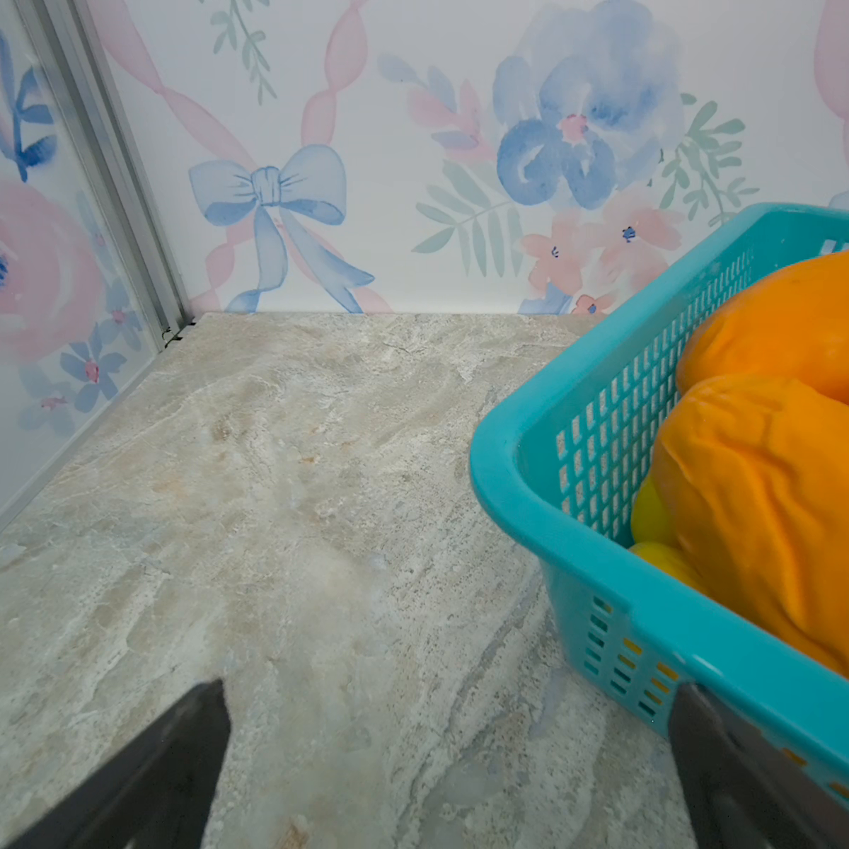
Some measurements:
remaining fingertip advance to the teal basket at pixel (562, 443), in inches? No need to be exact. 4
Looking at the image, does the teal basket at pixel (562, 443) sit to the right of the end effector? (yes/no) yes
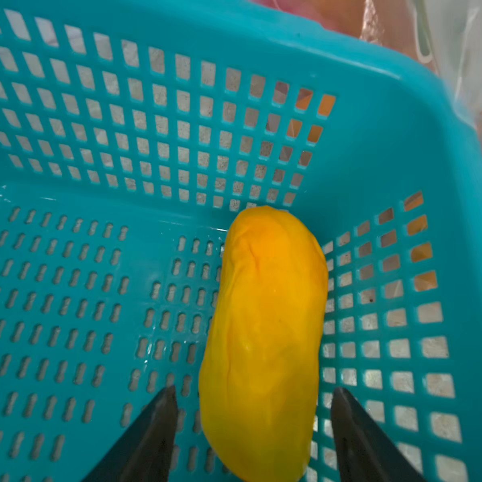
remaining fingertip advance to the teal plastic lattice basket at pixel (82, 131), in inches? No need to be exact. 4
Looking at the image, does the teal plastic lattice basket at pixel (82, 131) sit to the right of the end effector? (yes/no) no
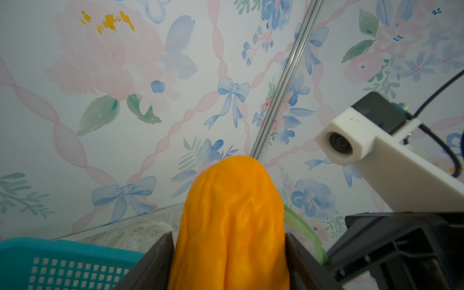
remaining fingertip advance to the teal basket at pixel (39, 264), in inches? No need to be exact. 3
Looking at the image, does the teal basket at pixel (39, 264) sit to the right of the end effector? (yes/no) no
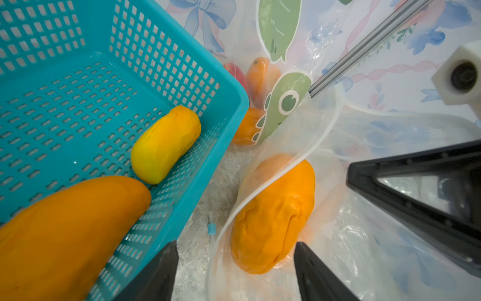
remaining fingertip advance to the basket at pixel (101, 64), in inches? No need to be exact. 9
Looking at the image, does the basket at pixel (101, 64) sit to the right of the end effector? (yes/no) no
